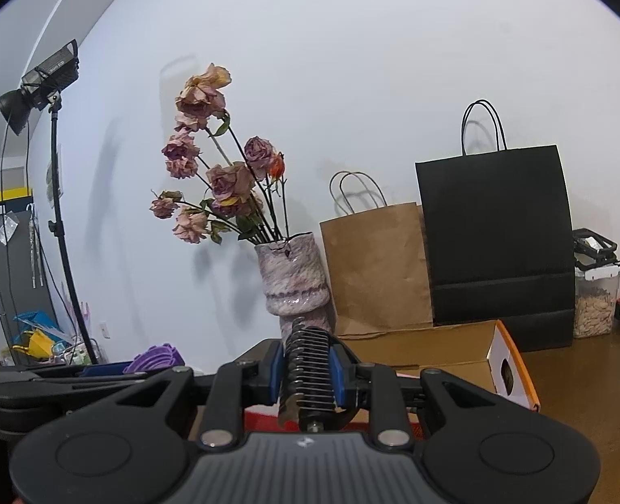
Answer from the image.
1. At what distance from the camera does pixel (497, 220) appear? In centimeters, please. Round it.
about 40 centimeters
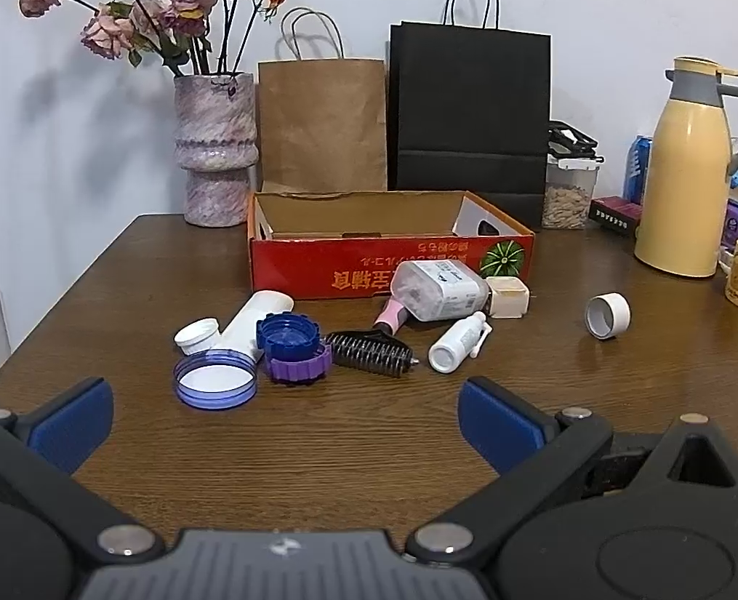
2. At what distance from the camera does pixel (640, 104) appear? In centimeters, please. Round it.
about 95 centimeters
